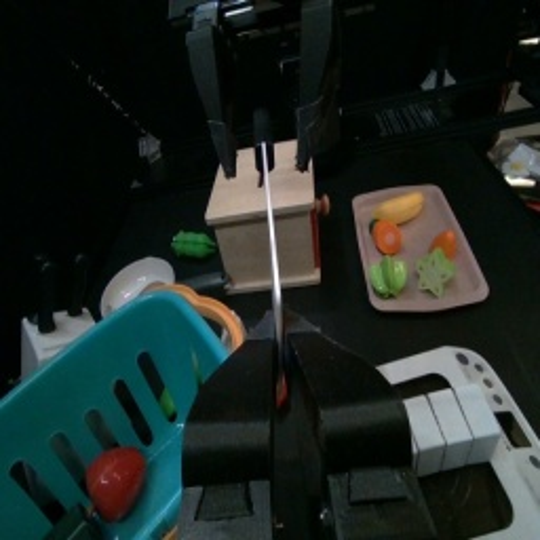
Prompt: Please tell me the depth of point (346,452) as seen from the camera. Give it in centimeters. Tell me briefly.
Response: Along the camera's viewing axis, point (346,452) is 7.1cm out.

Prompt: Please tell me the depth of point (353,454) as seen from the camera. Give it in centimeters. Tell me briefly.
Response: Along the camera's viewing axis, point (353,454) is 7.1cm out.

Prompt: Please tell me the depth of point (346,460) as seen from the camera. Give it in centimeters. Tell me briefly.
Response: Along the camera's viewing axis, point (346,460) is 7.1cm out.

